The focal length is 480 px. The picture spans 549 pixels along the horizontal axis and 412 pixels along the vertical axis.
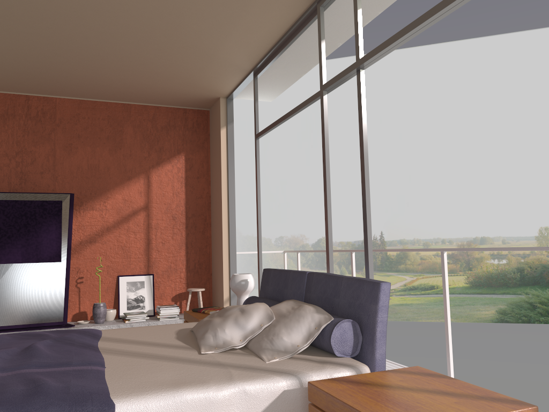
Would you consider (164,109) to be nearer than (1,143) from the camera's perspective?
No

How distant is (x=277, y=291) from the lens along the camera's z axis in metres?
3.54

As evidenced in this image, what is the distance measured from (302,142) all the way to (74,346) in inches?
846

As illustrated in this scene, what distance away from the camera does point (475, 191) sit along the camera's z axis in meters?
21.1

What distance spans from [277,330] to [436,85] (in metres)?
21.7

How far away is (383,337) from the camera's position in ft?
7.66

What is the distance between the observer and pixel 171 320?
19.3 feet

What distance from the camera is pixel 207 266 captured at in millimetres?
6684

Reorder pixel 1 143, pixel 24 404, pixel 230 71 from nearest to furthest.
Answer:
pixel 24 404 < pixel 230 71 < pixel 1 143

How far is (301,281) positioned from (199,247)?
3.69m

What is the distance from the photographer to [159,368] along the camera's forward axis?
2237 mm

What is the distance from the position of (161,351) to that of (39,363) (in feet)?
2.02

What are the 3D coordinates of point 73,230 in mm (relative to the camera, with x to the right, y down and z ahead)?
(-2576, 319, 6083)

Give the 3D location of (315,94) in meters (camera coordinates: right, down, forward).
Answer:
(0.35, -0.95, 4.05)

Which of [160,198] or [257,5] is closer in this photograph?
[257,5]

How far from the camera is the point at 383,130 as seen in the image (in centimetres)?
2250

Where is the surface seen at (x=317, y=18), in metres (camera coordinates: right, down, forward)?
(0.36, -1.55, 3.94)

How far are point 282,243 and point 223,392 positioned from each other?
2170cm

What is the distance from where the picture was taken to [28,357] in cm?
238

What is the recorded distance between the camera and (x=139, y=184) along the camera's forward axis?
644 cm

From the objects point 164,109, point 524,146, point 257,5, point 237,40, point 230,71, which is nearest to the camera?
point 257,5

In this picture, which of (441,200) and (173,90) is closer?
(173,90)

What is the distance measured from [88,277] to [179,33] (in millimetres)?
3363
